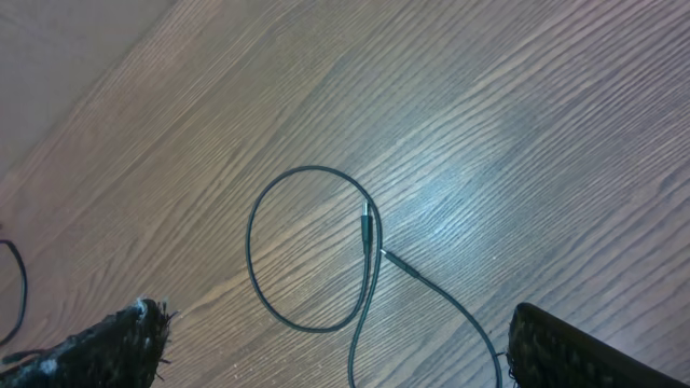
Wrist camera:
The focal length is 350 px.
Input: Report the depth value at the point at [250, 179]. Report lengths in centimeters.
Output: 40.3 cm
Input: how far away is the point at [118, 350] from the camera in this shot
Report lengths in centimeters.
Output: 7.3 cm
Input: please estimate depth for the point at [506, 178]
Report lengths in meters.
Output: 0.315 m
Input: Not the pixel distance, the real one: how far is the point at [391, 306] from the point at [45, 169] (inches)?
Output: 21.7 in
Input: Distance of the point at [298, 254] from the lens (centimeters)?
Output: 36.9 cm
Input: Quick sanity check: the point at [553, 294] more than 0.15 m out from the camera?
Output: Yes
